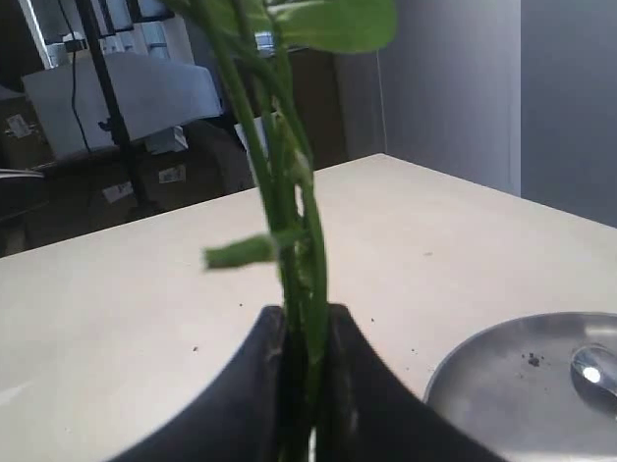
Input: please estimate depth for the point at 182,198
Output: roughly 207.2 cm
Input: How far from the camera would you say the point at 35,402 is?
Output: roughly 42.6 cm
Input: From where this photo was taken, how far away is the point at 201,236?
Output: roughly 71.5 cm
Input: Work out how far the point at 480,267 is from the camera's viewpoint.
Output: roughly 51.9 cm
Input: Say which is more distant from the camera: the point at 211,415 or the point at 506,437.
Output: the point at 506,437
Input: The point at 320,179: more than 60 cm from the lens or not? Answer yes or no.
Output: yes
